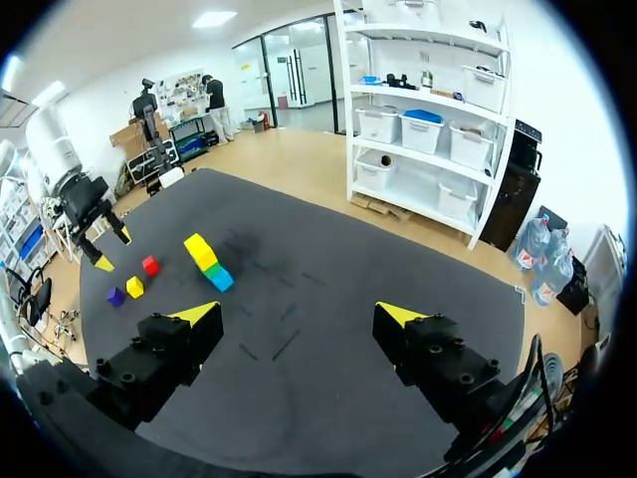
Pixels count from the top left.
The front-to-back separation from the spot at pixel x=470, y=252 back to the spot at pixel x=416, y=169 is 1.6 feet.
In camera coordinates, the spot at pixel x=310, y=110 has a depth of 11.3 feet.
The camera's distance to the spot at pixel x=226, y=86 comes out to 12.0 feet.
